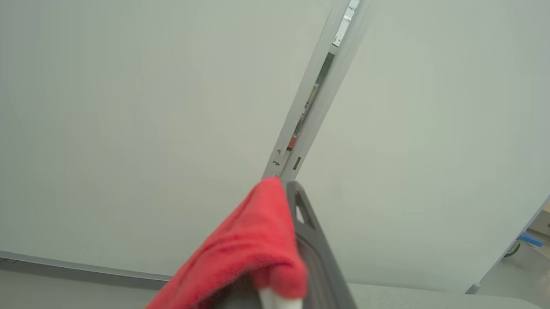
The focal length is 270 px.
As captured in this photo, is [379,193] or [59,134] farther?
[379,193]

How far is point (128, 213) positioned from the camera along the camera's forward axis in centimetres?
61.5

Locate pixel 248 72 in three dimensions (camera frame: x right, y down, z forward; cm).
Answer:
(-5.5, -17.1, 56.2)

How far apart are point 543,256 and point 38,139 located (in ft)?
15.457

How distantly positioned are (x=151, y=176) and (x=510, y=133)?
1.000 m

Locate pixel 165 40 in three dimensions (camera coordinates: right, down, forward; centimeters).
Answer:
(-20.7, -21.5, 50.4)

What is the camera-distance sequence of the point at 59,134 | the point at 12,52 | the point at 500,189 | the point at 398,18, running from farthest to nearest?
the point at 500,189, the point at 398,18, the point at 59,134, the point at 12,52

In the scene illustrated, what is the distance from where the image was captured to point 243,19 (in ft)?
1.705

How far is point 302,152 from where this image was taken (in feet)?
2.183

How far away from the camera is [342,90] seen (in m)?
0.619

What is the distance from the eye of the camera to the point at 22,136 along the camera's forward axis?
0.507m

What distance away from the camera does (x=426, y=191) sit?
79.0cm

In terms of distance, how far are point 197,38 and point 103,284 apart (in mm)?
668

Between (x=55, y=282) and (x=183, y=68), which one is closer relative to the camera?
(x=183, y=68)

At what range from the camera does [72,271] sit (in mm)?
673

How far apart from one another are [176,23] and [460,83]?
67.9cm

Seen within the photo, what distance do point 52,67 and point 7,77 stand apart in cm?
8.4

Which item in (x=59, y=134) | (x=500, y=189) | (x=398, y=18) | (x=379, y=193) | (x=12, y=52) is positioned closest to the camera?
(x=12, y=52)

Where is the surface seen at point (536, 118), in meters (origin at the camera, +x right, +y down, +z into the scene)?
(0.781, -0.109, 0.778)

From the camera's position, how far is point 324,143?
26.14 inches

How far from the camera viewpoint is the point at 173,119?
22.20 inches

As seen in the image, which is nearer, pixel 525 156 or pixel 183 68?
pixel 183 68

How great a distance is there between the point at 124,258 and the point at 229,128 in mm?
432
